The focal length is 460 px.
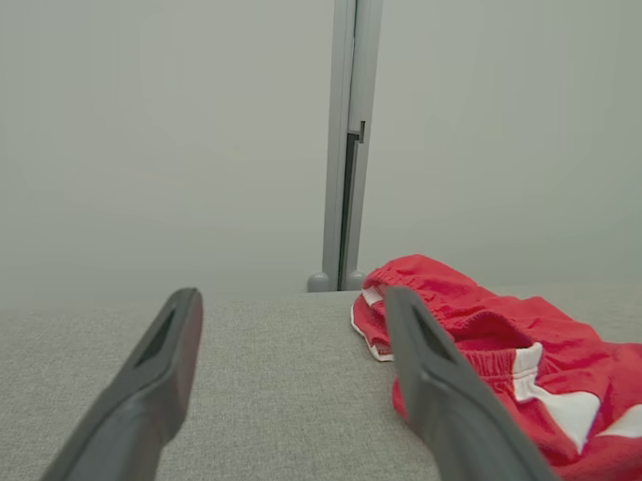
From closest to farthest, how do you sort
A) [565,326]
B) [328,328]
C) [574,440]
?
[574,440] < [565,326] < [328,328]

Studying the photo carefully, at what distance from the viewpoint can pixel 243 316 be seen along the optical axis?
0.423 meters

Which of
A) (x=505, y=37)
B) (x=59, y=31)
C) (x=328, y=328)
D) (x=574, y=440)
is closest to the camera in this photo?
(x=574, y=440)

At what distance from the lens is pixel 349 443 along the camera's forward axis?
0.882 feet

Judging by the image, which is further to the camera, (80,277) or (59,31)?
(80,277)

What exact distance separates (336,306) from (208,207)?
14.55 inches

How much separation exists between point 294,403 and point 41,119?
592 mm

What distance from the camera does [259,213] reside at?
762mm

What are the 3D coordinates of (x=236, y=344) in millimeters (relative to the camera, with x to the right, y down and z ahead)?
(-70, 85, 370)

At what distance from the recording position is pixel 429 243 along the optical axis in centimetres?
83.6

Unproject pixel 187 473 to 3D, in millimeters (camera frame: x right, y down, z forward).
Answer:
(-74, 128, 241)

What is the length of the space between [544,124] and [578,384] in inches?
25.19

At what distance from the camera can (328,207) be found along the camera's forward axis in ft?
2.567

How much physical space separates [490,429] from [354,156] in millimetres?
719

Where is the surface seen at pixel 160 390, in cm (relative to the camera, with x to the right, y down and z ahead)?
(-2.8, 2.6, 7.7)

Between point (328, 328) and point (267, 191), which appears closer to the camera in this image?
point (328, 328)

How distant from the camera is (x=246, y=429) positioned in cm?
27.5

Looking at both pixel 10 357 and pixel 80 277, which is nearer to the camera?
pixel 10 357

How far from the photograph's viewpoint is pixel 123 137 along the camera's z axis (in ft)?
2.230

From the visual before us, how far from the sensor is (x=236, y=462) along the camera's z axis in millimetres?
251

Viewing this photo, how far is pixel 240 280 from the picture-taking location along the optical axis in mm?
798

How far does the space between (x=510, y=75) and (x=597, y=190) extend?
0.935 ft

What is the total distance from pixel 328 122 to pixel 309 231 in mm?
181
